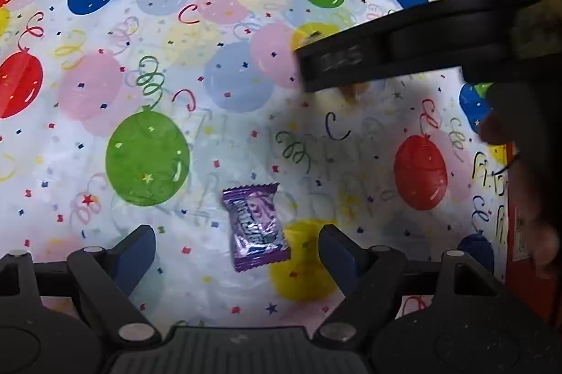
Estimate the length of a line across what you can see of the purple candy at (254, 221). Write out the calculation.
Actual size ≈ 4.0 cm
Endpoints: (248, 186), (263, 265)
Size in the image = √((263 − 248)² + (265 − 186)²) = 80 px
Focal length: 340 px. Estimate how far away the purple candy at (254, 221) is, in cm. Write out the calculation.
Distance = focal length × actual size ÷ size in the image = 340 × 4.0 ÷ 80 = 17.0 cm
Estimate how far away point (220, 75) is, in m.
0.20
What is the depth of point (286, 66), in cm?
20.8
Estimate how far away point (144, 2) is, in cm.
21.5
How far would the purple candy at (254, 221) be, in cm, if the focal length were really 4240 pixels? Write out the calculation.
Distance = focal length × actual size ÷ size in the image = 4240 × 4.0 ÷ 80 = 212.0 cm
